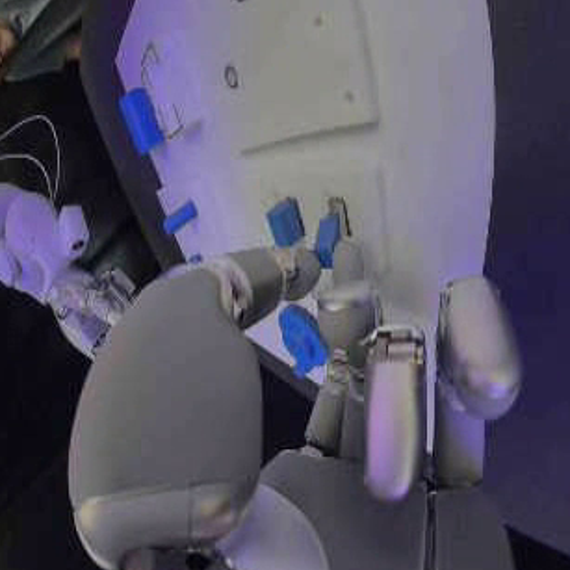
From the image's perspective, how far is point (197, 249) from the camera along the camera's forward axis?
1.088 feet

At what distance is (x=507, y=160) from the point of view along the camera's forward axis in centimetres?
7.1

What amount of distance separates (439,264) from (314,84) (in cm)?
9.4

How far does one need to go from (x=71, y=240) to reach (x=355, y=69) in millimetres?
341

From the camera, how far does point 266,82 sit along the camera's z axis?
0.408ft

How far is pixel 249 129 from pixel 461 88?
121mm

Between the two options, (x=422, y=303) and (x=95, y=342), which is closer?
(x=422, y=303)

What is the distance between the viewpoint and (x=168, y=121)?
0.637ft

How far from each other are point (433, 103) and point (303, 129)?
6.6cm

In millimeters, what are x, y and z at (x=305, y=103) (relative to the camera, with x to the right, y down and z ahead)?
(10, -74, 116)

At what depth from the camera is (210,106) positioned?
17.5cm

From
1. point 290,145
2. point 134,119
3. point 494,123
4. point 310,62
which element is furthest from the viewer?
point 134,119

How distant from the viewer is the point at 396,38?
78 millimetres

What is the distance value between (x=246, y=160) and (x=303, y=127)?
0.225 feet

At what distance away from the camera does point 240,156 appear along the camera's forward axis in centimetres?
18.2

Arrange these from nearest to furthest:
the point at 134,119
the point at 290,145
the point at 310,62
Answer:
the point at 310,62
the point at 290,145
the point at 134,119

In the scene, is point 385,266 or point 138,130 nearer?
point 385,266

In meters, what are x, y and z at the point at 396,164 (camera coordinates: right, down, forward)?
(0.051, -0.046, 0.107)

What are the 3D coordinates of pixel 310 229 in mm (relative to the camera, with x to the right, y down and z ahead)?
(16, -29, 160)

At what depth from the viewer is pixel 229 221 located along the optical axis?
0.24 m

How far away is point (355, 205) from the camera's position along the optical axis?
0.13 metres

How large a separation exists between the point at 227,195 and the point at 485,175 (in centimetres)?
19.3

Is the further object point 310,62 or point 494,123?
point 310,62
